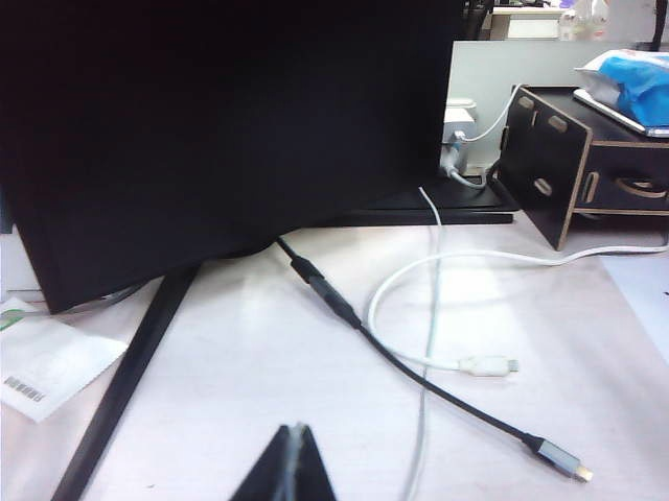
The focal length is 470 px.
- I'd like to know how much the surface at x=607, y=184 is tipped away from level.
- About 86 degrees
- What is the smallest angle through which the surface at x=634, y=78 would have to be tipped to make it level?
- About 44 degrees
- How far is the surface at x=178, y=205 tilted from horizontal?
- About 85 degrees
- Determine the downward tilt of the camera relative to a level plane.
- About 30 degrees
